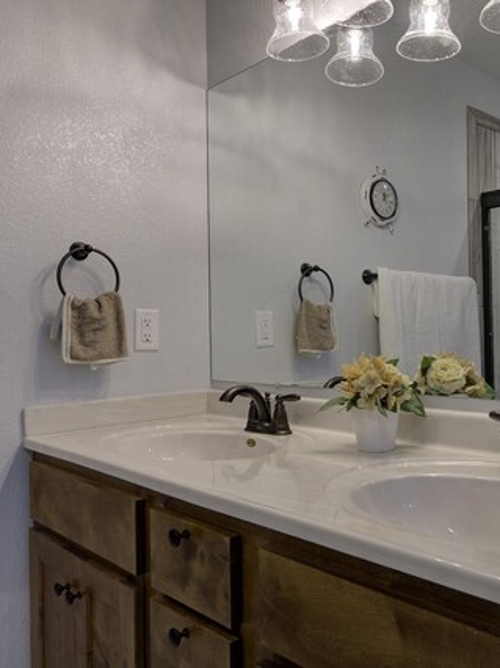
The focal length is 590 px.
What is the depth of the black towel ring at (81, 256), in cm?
149.9
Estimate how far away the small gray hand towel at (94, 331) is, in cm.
145.6
